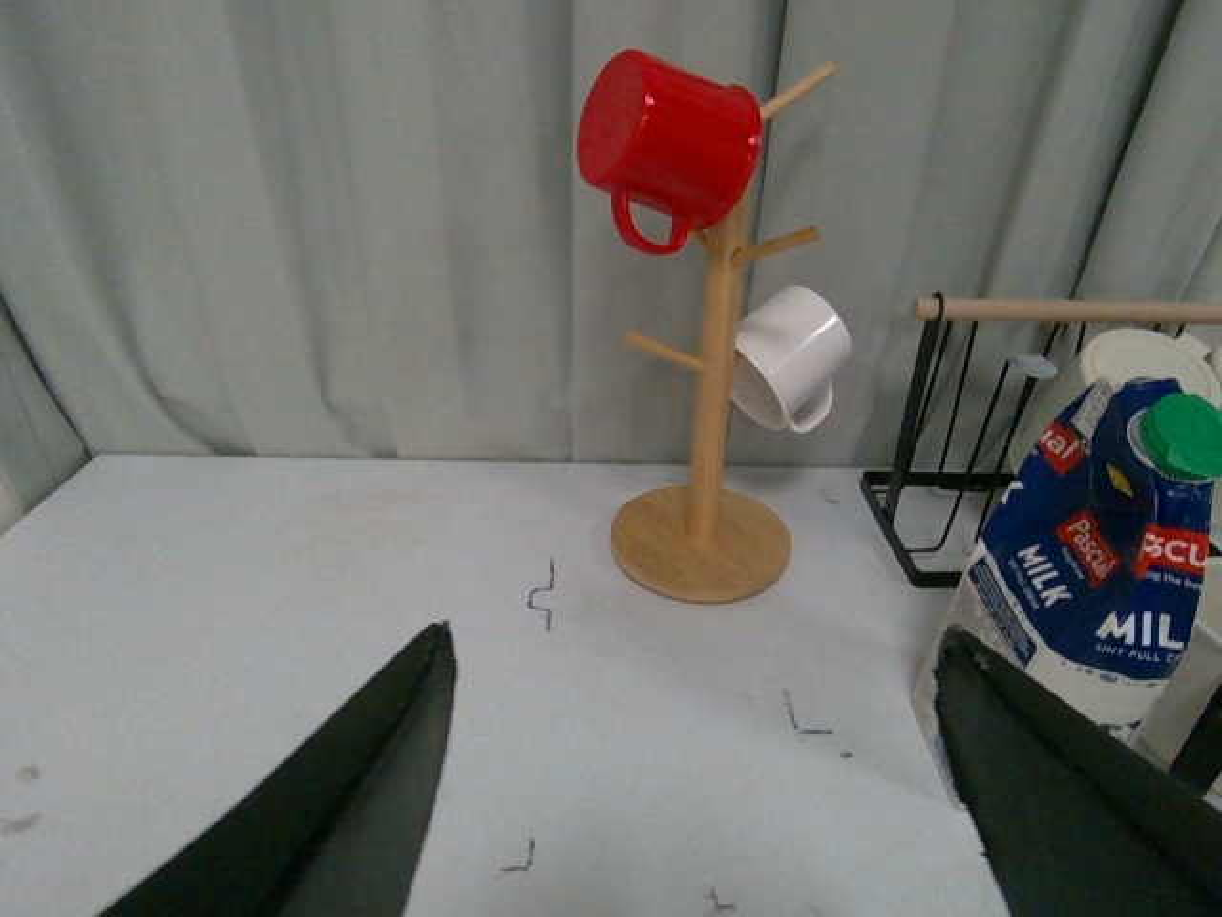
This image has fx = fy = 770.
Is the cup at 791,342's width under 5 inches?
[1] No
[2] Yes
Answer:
2
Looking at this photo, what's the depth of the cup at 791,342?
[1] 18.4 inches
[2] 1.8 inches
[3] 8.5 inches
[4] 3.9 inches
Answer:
1
